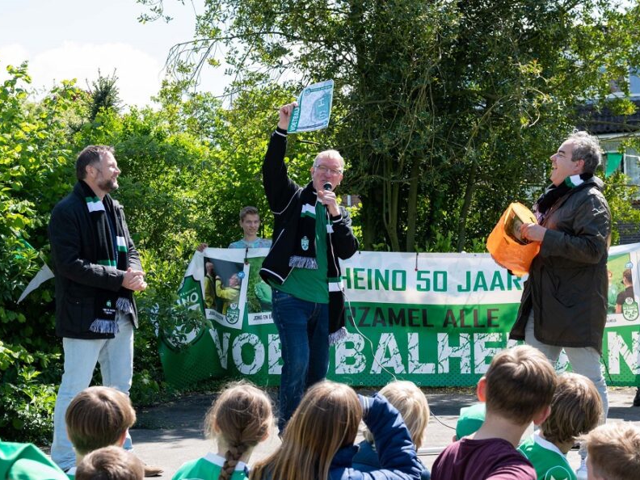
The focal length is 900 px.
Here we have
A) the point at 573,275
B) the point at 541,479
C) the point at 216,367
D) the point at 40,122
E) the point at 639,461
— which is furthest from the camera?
the point at 216,367

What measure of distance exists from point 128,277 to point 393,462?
3.11 meters

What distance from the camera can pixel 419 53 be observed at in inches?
408

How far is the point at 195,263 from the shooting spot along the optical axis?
389 inches

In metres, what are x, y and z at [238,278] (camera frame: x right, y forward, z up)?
(-0.89, 9.88, -0.42)

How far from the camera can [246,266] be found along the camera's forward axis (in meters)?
9.91

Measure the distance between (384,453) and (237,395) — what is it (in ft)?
1.90

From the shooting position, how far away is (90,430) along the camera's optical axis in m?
3.34

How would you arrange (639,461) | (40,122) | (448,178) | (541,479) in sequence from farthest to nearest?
1. (448,178)
2. (40,122)
3. (541,479)
4. (639,461)

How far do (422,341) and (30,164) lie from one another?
459cm

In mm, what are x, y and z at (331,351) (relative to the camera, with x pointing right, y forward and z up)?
(126, 9689, -1192)

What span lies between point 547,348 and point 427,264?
3876 mm

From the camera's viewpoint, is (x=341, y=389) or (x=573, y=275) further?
(x=573, y=275)

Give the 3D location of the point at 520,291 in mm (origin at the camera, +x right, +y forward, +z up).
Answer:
(2178, 9811, -556)

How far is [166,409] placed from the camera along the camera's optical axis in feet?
28.6

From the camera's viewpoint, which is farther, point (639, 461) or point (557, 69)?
point (557, 69)

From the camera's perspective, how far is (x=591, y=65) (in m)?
11.1

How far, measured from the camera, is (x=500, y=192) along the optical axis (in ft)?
38.1

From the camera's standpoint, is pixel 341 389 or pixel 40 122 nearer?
pixel 341 389

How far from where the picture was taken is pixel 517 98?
10.4 metres

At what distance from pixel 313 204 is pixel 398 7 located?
440 cm

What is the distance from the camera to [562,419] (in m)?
3.69

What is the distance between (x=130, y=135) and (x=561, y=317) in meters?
6.60
